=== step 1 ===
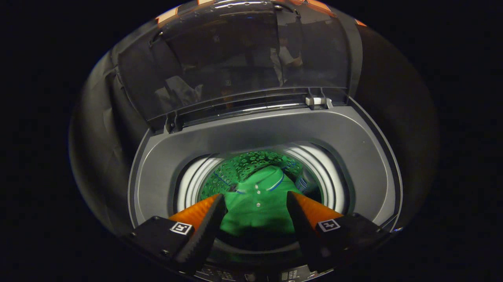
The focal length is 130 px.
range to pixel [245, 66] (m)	0.130
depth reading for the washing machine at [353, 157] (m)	0.140
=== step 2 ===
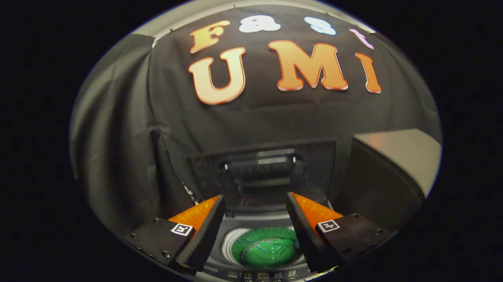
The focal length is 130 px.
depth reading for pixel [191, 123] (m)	0.650
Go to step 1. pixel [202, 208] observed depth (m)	0.105
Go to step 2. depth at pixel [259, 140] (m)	0.636
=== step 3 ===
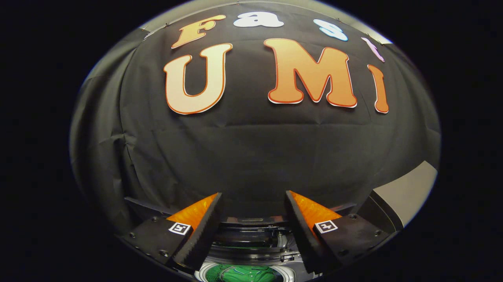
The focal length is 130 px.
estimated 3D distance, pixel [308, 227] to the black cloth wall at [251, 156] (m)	0.400
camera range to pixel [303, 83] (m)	0.379
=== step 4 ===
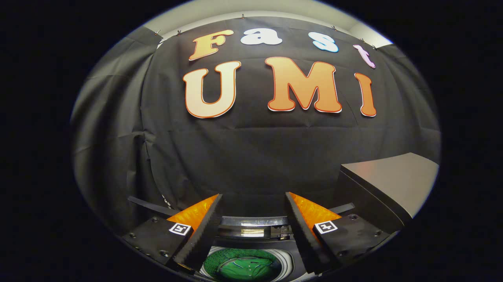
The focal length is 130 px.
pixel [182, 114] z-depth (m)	0.582
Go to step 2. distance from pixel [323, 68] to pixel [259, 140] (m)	0.555
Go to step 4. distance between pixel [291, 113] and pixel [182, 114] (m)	0.548
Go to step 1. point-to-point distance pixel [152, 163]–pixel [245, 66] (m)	0.202
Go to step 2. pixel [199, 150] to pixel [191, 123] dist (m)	0.187
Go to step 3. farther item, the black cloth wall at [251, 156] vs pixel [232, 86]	black cloth wall at [251, 156]
